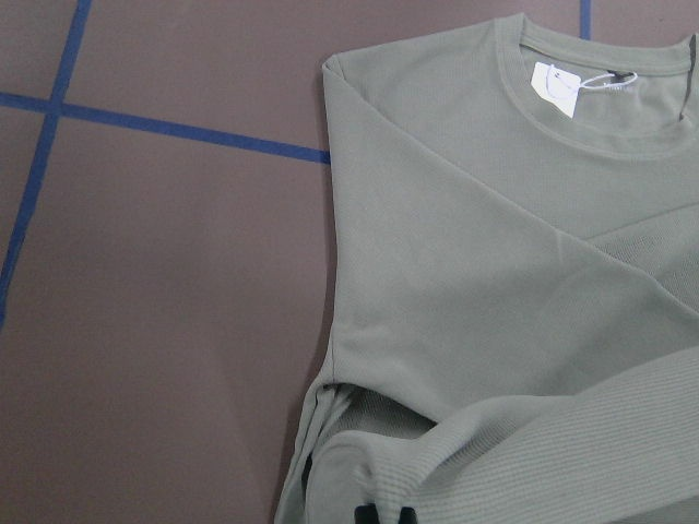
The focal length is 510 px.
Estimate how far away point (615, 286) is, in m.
0.393
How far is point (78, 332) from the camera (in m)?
0.332
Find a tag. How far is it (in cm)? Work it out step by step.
Pixel: (553, 85)
Endpoints: (532, 78), (576, 97)
Apparent size = √((576 - 532)² + (97 - 78)²) = 48 px
True size ≈ 4.0 cm
Depth = focal length · true size / apparent size = 510 · 4.0 / 48 = 42.5 cm
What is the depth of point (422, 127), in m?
0.389
